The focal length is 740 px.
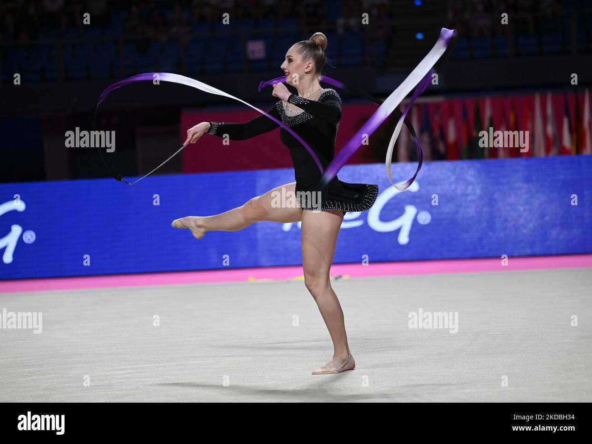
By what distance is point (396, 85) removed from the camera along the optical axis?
14.5 m

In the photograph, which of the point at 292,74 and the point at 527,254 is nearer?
the point at 292,74

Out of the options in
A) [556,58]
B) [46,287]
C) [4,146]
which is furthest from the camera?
[4,146]

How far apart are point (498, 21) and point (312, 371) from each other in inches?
489

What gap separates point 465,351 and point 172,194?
6463 millimetres

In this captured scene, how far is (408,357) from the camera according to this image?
449 cm

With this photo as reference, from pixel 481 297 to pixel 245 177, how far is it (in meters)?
4.37

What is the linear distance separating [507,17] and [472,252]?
244 inches

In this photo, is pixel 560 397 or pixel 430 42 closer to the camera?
pixel 560 397

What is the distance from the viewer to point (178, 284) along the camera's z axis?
920 centimetres

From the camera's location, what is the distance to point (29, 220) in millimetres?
10290

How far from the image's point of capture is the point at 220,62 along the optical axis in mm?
15071

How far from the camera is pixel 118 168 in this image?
57.4 feet

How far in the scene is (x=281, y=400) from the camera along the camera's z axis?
11.3 feet

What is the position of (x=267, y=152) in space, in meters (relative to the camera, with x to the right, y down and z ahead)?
(-0.58, -1.42, 15.18)

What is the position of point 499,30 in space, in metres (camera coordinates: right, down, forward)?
(4.09, -3.85, 14.87)

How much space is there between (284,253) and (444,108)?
6.16 meters

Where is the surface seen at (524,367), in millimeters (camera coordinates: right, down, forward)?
(1242, 788, 4015)

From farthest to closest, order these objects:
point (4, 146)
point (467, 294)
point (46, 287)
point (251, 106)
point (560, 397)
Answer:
point (4, 146) > point (46, 287) > point (467, 294) > point (251, 106) > point (560, 397)

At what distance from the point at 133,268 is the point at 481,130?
7652 millimetres

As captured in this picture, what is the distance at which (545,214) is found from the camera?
1023cm

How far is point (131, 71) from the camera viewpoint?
1513 cm
